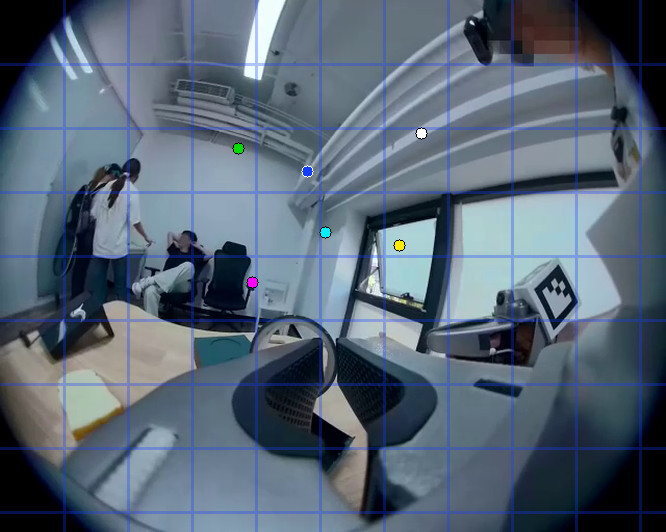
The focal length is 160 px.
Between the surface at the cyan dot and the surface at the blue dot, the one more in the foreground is the surface at the blue dot.
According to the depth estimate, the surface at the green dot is 7 feet from the camera.
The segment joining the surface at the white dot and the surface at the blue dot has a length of 4 feet.
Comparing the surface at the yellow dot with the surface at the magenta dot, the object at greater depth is the surface at the magenta dot.
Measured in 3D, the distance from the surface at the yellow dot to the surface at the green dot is 9 feet.
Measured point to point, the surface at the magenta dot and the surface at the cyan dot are 5 feet apart.
